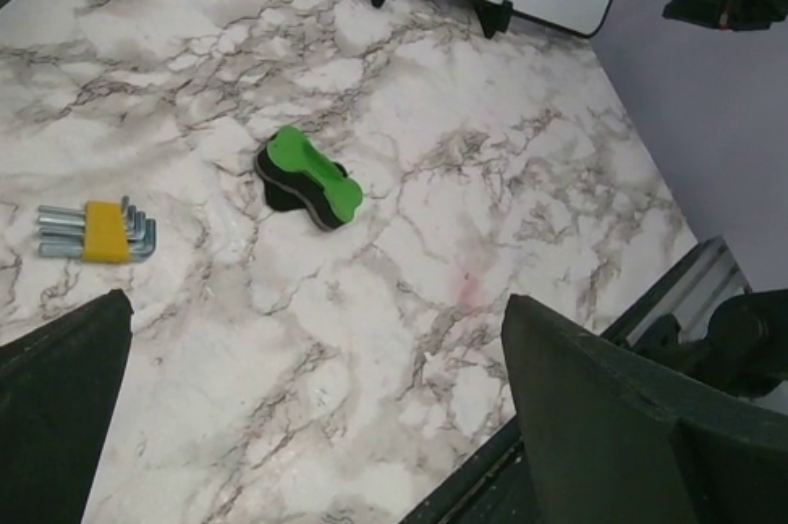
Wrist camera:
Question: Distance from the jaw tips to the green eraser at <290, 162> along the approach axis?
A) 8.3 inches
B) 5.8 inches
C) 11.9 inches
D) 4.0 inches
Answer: A

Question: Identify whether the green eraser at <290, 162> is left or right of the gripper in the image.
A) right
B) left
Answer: B

